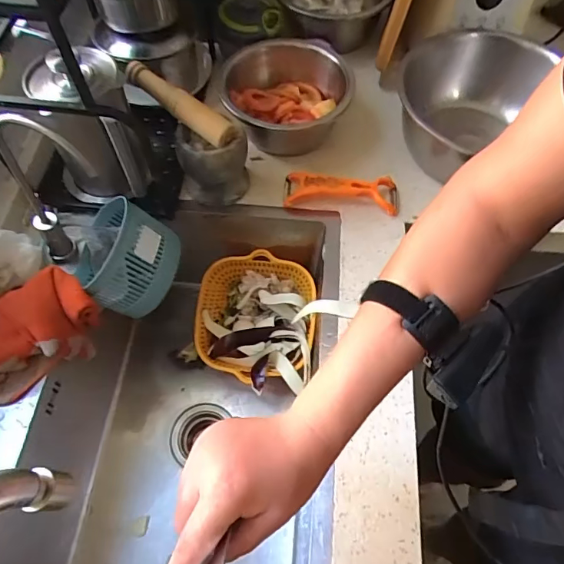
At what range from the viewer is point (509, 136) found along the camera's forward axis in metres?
0.34

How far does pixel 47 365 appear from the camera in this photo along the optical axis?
1.915ft

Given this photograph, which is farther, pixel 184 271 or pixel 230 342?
pixel 184 271

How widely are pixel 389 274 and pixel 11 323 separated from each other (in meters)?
0.46

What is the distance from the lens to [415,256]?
0.36 m

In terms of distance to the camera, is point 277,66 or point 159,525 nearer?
point 159,525

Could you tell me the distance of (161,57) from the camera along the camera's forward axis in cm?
73.6

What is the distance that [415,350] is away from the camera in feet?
1.17

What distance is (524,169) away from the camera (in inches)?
12.26

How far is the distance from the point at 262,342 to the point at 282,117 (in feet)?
1.25

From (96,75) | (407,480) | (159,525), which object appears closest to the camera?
(407,480)

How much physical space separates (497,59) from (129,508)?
0.92 metres

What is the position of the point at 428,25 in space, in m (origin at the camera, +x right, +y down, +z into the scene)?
(0.246, -0.430, 0.788)

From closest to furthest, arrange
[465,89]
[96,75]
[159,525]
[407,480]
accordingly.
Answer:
[407,480], [96,75], [159,525], [465,89]

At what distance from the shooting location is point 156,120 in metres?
0.79

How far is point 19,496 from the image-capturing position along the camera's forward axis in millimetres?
274

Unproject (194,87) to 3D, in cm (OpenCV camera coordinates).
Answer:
(-15.2, -33.4, 80.8)

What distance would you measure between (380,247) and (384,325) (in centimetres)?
33.6

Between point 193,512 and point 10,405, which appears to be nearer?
point 193,512

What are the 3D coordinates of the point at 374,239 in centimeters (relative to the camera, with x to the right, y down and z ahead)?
(14.0, -6.4, 69.2)

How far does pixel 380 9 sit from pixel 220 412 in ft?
2.50

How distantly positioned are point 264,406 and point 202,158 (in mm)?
428

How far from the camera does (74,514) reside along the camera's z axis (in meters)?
0.69
